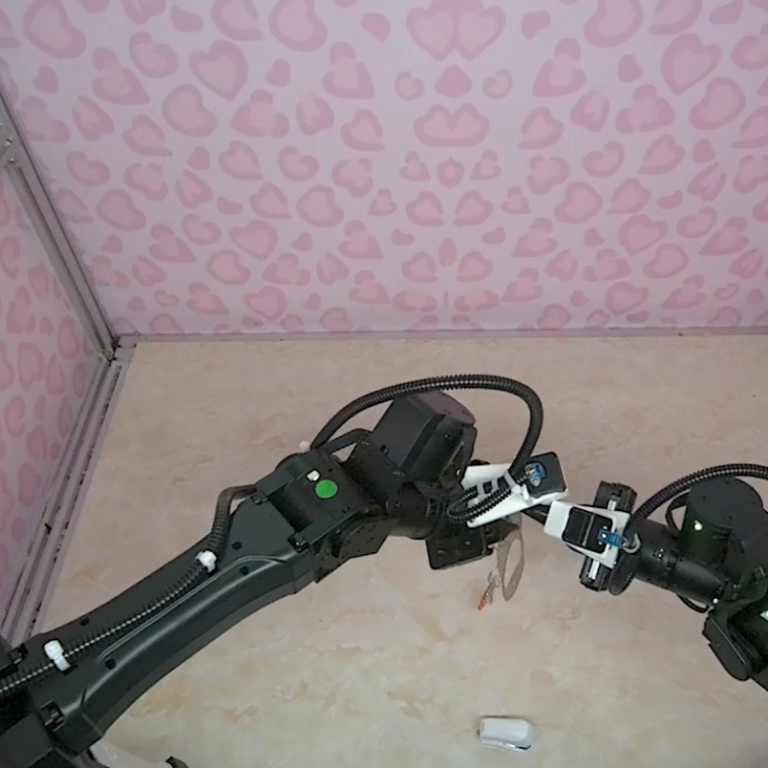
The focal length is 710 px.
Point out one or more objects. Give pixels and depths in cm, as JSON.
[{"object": "small white plastic object", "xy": [499, 731], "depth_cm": 81.0}]
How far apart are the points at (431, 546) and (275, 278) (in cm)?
65.8
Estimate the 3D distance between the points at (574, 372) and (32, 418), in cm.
84.6
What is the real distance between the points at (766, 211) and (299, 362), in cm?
76.6
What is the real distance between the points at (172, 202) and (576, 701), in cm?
87.6
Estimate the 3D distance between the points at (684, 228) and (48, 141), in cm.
93.1
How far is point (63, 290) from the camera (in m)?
1.136
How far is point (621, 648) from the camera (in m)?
0.889
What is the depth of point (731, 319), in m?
1.249
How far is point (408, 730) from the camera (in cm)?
83.2
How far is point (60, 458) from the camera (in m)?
1.129
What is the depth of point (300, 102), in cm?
95.2
